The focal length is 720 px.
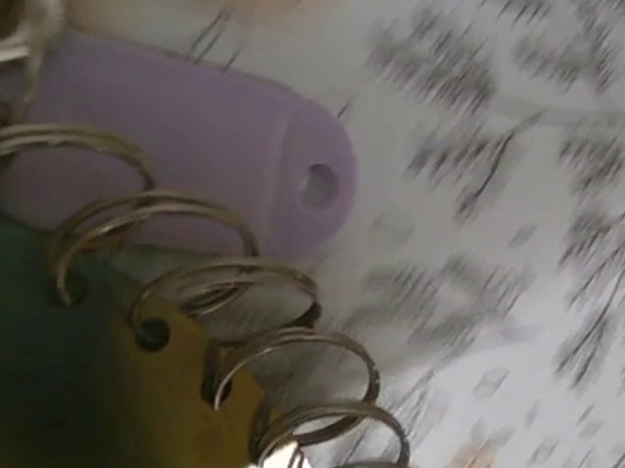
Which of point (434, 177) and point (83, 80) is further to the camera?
point (434, 177)

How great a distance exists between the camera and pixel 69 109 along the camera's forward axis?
0.087m

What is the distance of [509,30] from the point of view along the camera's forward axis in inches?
4.69

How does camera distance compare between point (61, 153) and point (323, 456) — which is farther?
point (323, 456)

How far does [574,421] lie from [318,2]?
95mm

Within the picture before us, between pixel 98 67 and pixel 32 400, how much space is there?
1.52 inches

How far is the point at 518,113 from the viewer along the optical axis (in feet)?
0.402

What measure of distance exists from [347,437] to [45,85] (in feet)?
0.214

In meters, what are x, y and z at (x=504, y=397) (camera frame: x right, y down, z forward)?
(0.036, 0.030, 0.128)

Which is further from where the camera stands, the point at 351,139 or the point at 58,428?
the point at 351,139

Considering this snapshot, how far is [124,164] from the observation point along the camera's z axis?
0.090 m

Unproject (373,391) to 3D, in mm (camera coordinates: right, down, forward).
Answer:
(10, 25, 111)

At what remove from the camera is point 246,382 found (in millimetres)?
99

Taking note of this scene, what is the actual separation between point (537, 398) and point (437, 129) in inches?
2.24

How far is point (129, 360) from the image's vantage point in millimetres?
89

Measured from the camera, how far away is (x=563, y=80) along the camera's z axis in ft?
0.416

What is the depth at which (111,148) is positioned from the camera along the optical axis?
8.7 centimetres

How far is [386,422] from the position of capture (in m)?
0.115

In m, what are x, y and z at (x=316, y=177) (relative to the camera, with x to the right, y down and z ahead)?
(0.001, -0.008, 0.104)

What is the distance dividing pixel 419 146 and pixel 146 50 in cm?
4.3

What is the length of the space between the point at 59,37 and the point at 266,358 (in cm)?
4.8
